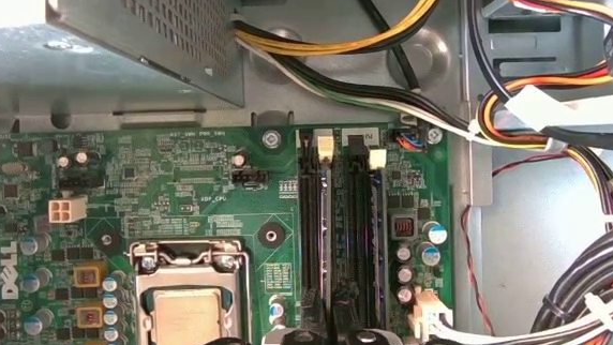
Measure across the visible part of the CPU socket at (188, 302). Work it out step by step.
Real span ≈ 5.0 cm
Endpoints: (137, 307), (250, 297)
Span in pixels = √((250 - 137)² + (307 - 297)²) = 113 px
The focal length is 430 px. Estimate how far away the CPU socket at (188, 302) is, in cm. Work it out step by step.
Distance from the camera = focal length × real span / span in pixels = 430 × 5.0 / 113 = 19.0 cm
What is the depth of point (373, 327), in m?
0.171
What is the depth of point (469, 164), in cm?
19.5
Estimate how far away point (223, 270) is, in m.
0.188
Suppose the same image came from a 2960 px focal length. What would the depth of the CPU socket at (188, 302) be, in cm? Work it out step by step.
Distance from the camera = focal length × real span / span in pixels = 2960 × 5.0 / 113 = 131.0 cm
